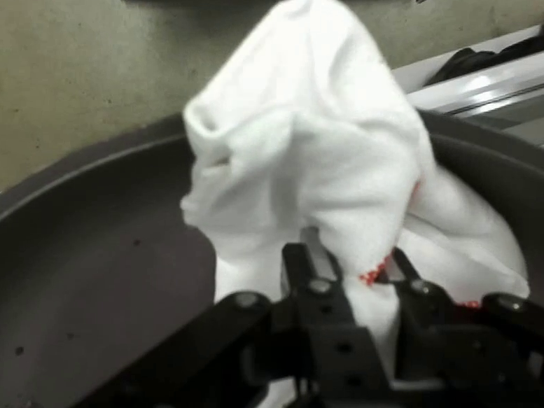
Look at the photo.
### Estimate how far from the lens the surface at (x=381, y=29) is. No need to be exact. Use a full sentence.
In camera coordinates, the surface at (x=381, y=29) has a depth of 42 inches.

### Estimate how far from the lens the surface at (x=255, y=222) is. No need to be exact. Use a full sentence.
In camera coordinates, the surface at (x=255, y=222) has a depth of 6 inches.

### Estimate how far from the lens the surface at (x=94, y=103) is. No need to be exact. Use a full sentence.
In camera coordinates, the surface at (x=94, y=103) has a depth of 43 inches.

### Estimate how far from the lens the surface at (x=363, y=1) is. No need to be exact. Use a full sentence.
In camera coordinates, the surface at (x=363, y=1) has a depth of 42 inches.

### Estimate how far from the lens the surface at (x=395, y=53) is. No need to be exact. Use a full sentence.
In camera coordinates, the surface at (x=395, y=53) has a depth of 43 inches.

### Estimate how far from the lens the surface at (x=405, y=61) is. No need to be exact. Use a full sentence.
In camera coordinates, the surface at (x=405, y=61) has a depth of 43 inches.

